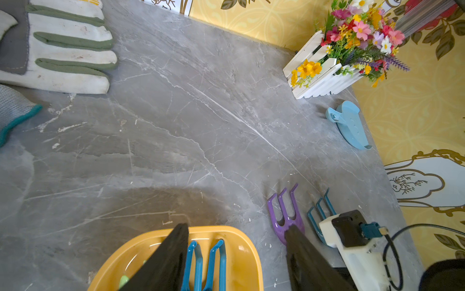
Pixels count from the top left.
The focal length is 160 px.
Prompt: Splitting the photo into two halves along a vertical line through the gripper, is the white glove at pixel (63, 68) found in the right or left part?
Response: left

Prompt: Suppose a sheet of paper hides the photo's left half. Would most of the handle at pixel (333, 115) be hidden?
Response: no

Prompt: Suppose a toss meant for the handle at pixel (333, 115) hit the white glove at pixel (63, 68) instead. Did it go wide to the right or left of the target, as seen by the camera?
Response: left

